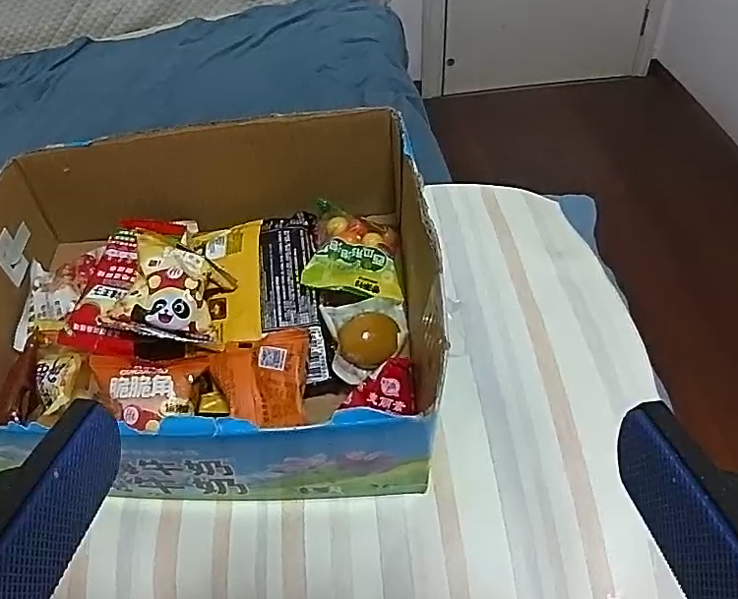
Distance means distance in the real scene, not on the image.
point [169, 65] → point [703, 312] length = 1.41 m
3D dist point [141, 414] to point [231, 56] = 1.11 m
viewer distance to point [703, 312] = 1.37 m
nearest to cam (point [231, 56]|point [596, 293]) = point [596, 293]
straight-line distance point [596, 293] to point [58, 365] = 0.39 m
